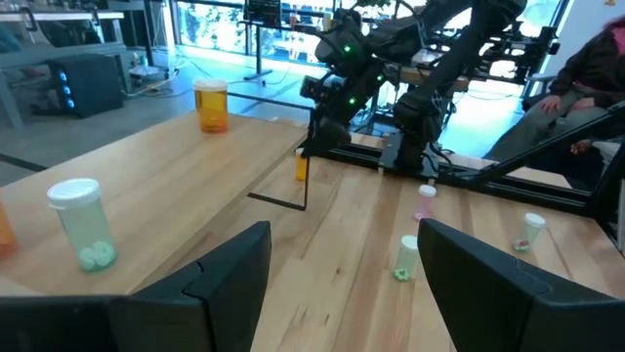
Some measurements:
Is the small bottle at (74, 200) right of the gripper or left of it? left
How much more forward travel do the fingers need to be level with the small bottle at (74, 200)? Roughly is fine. roughly 8 centimeters
